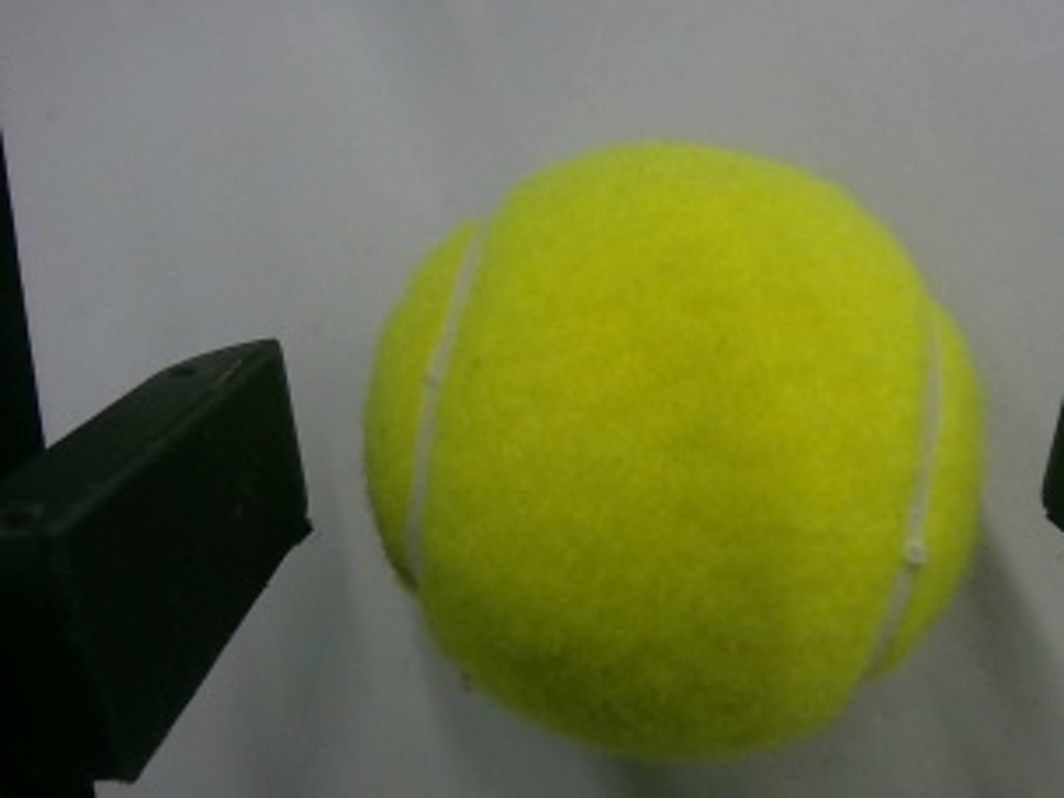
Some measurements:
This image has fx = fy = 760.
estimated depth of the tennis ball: 0.06m
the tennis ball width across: 0.06m
